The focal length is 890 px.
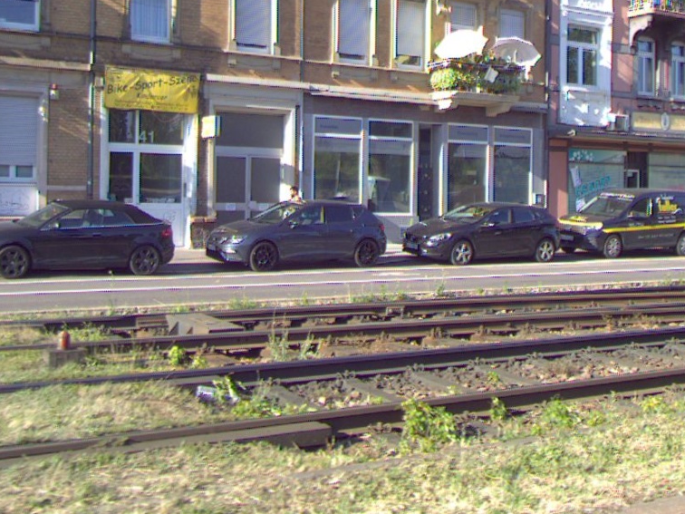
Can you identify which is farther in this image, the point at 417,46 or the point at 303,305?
the point at 417,46

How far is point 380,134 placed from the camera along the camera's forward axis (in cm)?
2620

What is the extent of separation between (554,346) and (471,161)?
78.9 ft

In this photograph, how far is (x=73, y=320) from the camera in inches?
359

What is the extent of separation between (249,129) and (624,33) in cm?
1491

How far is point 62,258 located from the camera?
56.6 ft

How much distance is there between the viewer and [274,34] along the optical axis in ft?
79.1

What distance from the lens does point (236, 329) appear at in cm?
845

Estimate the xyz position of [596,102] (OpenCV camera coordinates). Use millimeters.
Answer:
(8798, -5138, 30799)

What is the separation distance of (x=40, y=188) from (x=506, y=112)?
48.6ft

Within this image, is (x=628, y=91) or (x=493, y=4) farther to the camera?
(x=628, y=91)

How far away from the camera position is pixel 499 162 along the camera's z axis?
2874 centimetres

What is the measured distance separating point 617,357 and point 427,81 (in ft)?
64.3

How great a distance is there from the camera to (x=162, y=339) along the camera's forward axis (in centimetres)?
799

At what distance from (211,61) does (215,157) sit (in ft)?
8.04

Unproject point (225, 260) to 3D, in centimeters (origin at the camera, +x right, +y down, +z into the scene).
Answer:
(-264, 6, 2010)

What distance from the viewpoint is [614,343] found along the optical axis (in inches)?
345

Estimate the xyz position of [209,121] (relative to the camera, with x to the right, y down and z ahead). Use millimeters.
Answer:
(-3392, -3308, 22398)

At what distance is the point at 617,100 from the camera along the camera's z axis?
31.2 metres

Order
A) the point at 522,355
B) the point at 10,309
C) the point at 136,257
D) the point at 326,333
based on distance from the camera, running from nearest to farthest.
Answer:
the point at 522,355
the point at 326,333
the point at 10,309
the point at 136,257

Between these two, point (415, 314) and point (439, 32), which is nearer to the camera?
point (415, 314)

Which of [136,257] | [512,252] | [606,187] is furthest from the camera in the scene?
[606,187]

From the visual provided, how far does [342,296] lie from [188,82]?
1225 centimetres
